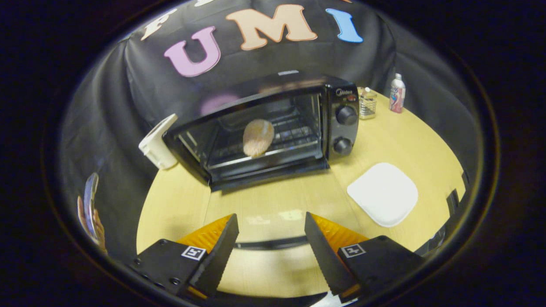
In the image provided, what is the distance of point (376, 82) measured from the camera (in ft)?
1.874

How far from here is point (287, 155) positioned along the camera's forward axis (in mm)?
282

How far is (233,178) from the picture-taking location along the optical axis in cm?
28.6

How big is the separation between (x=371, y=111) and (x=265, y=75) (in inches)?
19.04

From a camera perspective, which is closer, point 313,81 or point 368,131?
point 313,81

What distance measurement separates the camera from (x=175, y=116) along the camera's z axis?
0.480m

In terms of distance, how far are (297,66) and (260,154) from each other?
0.566 m

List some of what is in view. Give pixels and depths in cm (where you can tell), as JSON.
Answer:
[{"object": "black oven", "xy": [294, 127]}, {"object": "white plate", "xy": [383, 194], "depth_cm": 21.2}, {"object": "pale-yellow table", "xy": [271, 203], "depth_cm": 26.2}]

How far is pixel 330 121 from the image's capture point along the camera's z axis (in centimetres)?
20.7

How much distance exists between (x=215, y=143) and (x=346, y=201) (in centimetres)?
32.7

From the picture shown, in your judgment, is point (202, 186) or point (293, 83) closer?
point (293, 83)

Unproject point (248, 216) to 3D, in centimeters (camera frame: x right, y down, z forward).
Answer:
(-4.8, 13.7, 24.7)

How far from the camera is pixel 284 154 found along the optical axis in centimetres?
28.1

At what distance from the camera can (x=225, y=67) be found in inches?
20.48

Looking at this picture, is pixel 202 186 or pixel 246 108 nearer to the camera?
pixel 246 108

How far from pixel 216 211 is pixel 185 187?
14.6cm

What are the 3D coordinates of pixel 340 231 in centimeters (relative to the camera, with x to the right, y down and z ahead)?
(5.6, 7.3, 9.2)

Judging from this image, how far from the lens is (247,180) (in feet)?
0.914
